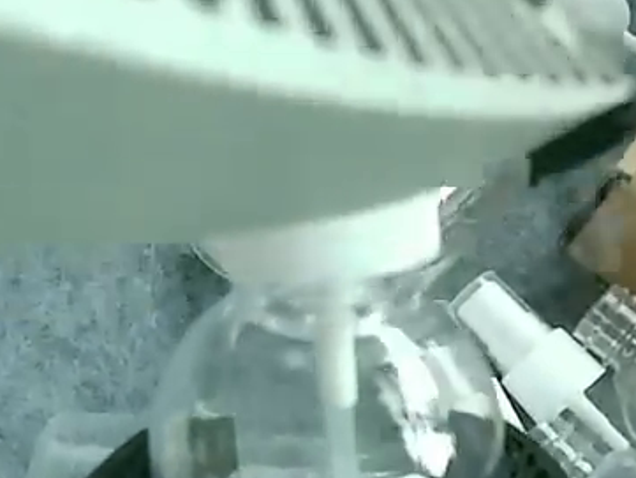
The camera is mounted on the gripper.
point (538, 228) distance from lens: 24 centimetres
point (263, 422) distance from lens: 10 centimetres
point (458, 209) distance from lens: 24 centimetres
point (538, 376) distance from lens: 20 centimetres
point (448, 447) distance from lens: 10 centimetres
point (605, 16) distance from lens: 24 centimetres
